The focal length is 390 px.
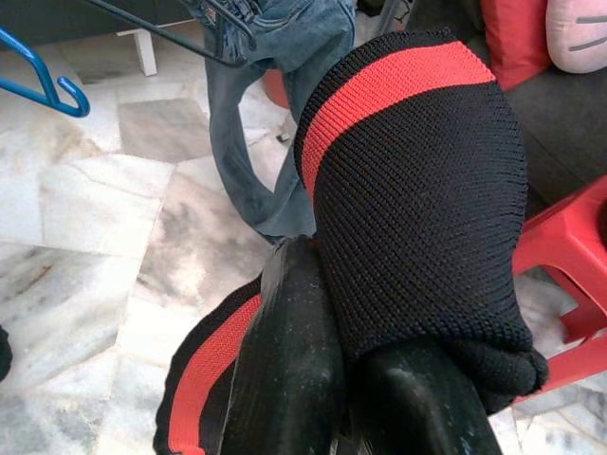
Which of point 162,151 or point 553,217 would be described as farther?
point 162,151

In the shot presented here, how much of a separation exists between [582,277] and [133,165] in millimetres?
1095

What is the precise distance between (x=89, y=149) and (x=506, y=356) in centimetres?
121.9

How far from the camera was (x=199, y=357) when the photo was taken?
0.116 meters

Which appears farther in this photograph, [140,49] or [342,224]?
[140,49]

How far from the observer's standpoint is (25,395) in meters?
0.771

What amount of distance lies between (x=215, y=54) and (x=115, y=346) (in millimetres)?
706

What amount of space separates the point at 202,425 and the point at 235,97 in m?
0.652

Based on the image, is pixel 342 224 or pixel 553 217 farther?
pixel 553 217

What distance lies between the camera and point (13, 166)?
3.303 feet

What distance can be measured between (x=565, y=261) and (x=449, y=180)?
80.7 centimetres

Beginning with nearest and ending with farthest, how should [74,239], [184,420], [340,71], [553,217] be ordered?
[340,71], [184,420], [553,217], [74,239]

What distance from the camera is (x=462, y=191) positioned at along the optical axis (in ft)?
0.216

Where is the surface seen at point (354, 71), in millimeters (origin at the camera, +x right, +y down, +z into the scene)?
(10, -32, 81)

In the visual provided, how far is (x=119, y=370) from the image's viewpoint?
822mm

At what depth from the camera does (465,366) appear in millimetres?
58

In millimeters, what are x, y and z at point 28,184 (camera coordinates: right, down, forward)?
(-719, -99, 991)

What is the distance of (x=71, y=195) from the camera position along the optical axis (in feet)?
3.272

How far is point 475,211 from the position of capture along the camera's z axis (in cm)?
6.5

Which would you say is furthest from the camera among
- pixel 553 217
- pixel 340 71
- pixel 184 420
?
pixel 553 217

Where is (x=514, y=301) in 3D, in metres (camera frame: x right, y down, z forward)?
(0.034, 0.013, 0.062)

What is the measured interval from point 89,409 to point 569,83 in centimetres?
130.6

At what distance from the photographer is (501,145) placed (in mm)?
74
